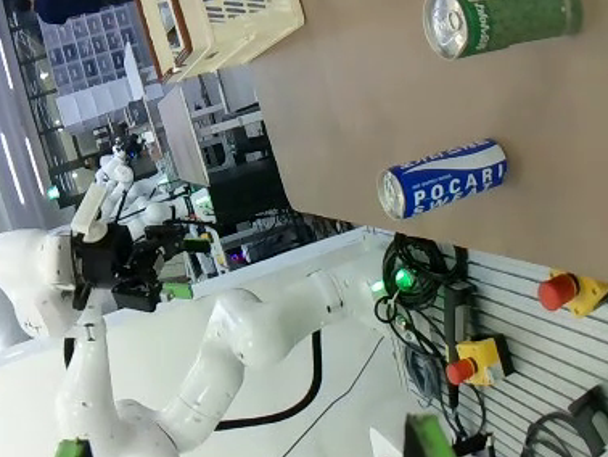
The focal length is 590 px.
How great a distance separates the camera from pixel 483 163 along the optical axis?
58.1 centimetres

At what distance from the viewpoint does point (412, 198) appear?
1.825 ft

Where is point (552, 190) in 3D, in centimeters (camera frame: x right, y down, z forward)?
(25.5, -4.0, 56.6)

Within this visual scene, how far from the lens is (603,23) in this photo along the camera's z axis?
1.412ft

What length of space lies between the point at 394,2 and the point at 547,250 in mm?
354

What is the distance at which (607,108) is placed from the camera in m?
0.46

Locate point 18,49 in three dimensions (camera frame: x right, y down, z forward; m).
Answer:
(-2.882, -1.885, 5.337)

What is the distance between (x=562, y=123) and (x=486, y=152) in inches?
3.67

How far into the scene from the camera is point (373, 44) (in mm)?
787

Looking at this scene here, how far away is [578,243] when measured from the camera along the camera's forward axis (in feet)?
1.82

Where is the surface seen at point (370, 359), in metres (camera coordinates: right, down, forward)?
(0.194, 0.370, 1.636)

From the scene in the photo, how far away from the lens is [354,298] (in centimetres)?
120.4

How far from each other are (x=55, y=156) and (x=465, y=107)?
213.65 inches

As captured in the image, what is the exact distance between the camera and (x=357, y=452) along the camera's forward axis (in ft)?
5.32

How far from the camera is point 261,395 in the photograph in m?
1.55
